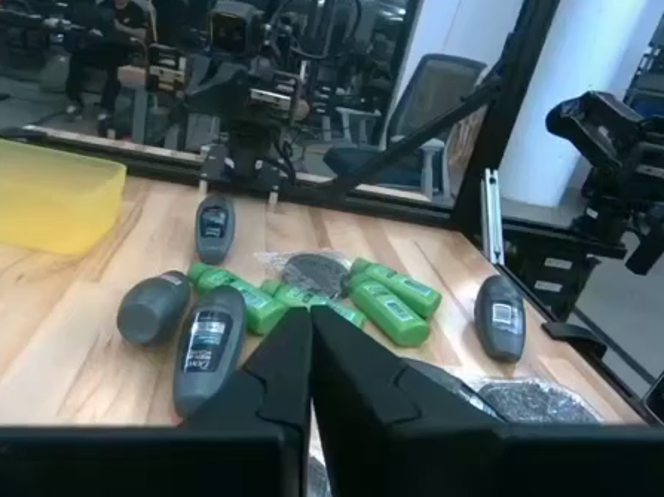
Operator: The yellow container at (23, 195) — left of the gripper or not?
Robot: yes
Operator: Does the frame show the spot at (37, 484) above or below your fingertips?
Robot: In the frame, the spot at (37, 484) is below the fingertips.
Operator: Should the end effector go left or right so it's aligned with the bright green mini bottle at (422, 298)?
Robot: I'd say right.
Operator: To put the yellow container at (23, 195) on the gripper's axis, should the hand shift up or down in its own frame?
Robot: For pointing at the yellow container at (23, 195), the required vertical shift in the gripper's own frame is down.
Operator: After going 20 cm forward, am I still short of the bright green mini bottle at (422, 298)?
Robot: yes
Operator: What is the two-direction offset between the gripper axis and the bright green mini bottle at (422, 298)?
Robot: You'd move 14.3 cm to the right and 16.8 cm down.
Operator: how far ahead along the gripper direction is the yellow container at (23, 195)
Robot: I'd say 33.5 cm.
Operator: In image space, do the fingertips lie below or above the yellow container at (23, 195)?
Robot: The fingertips appear below the yellow container at (23, 195) in the picture.
